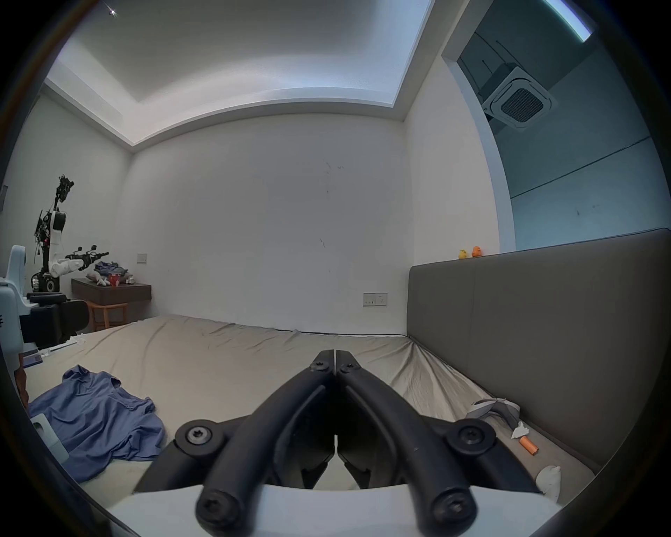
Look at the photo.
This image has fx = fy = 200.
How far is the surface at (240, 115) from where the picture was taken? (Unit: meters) Approx. 1.372 m
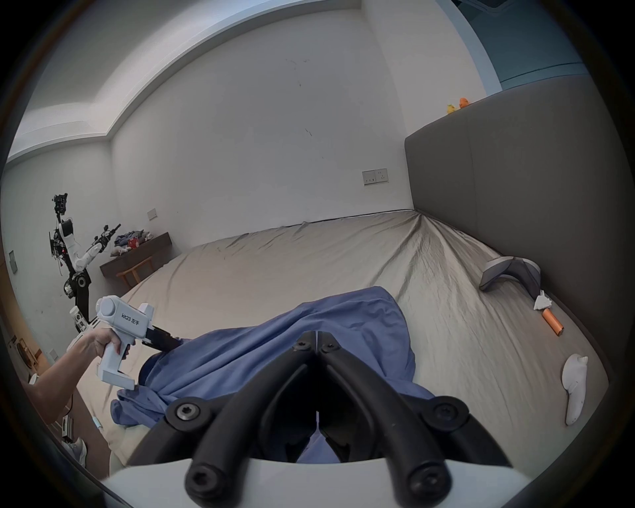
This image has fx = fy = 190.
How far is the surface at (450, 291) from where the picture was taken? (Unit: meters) Approx. 0.368 m
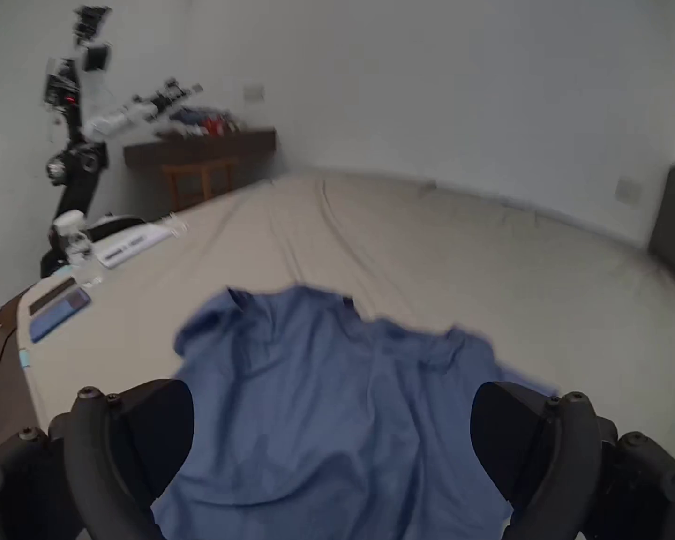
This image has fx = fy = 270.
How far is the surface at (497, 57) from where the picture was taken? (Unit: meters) Approx. 0.796 m
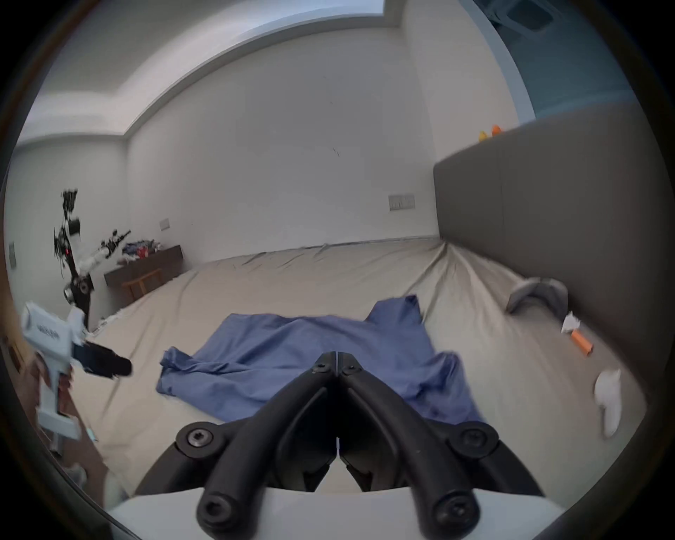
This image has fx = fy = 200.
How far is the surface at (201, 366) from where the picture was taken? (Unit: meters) Approx. 0.334 m
